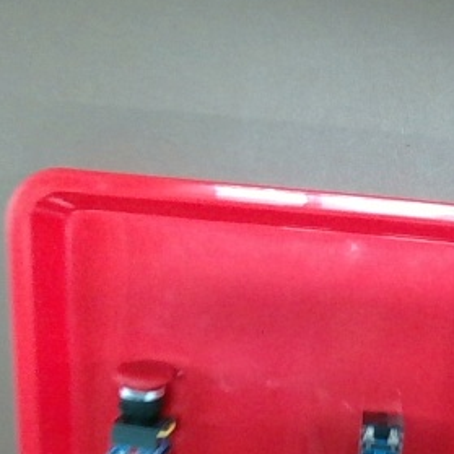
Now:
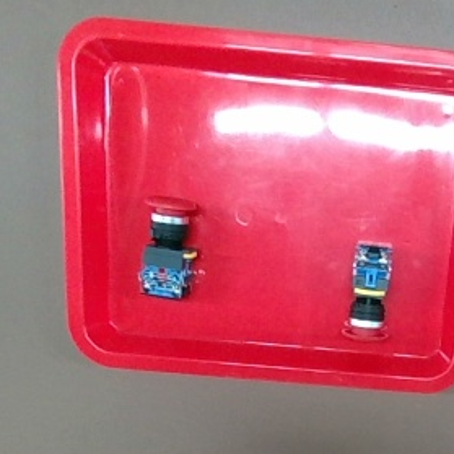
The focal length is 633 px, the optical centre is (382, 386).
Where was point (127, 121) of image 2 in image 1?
[93, 276]
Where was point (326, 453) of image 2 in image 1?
out of view
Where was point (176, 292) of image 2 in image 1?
out of view
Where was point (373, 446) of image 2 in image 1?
out of view
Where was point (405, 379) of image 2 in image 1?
out of view
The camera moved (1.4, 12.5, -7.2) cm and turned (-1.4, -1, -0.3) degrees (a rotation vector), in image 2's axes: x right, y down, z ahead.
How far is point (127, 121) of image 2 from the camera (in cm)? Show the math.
Match in image 1: (93, 276)
Lens distortion: small
Corrected for the turn = (93, 276) rotated by (1.4, 1, 0.3) degrees = (106, 259)
Parallax in y = 259 - 121 = 138 px
Pixels from centre = 259 - 386 = -127 px
Depth = (focal length * move down - pixels from centre * move ahead) / parallax = (633 * 12.5 - (-127) * (-7.2)) / 138 = (7912.5 - 914.4) / 138 = 6998.1 / 138 = 50.7 cm
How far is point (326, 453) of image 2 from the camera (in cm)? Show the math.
Match in image 1: out of view, so can't triangulate
Depth ~ 57.4 cm
